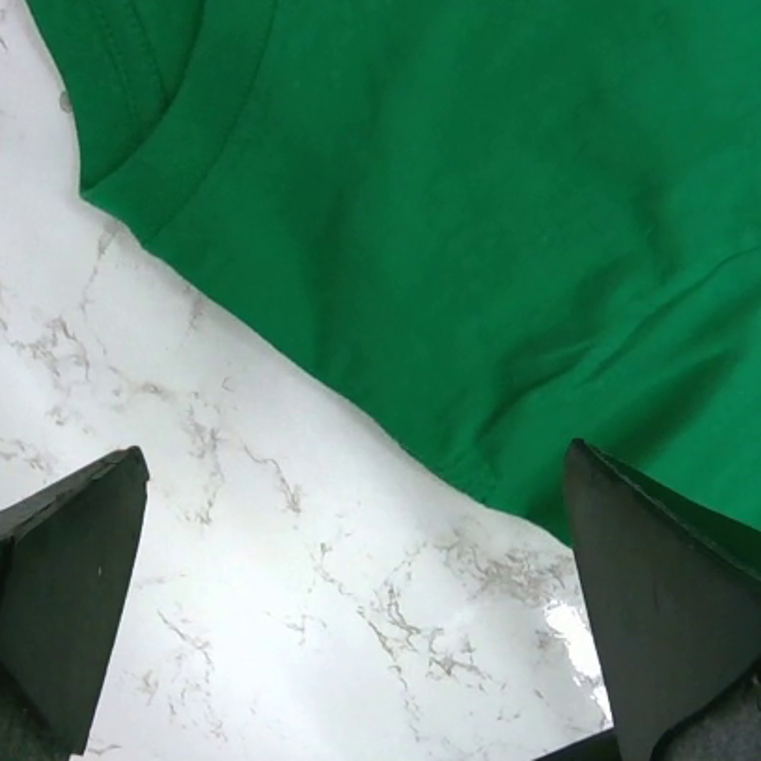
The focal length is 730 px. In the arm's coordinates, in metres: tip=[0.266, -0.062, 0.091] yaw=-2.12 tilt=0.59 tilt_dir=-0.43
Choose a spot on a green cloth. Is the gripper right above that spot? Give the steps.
Green cloth: pixel (545, 183)
Spot straight below the gripper: (374, 360)
Offset right in the picture ≈ 0.048 m
Offset up in the picture ≈ 0.053 m
Picture right, in the arm's axes = (cos(yaw), sin(yaw)) = (cos(-2.12), sin(-2.12)) = (-0.522, -0.853)
Picture up, in the arm's axes = (-sin(yaw), cos(yaw)) = (0.853, -0.522)
Move = offset right × picture right + offset up × picture up = 0.048 × (-0.522, -0.853) + 0.053 × (0.853, -0.522) = (0.020, -0.069) m
New position = tip + move = (0.266, -0.062) + (0.020, -0.069) = (0.286, -0.131) m
Length of the move = √(0.020² + (-0.069)²) = 0.072 m
Lined up (within 0.02 m)? 0.072 ≥ 0.02, so no
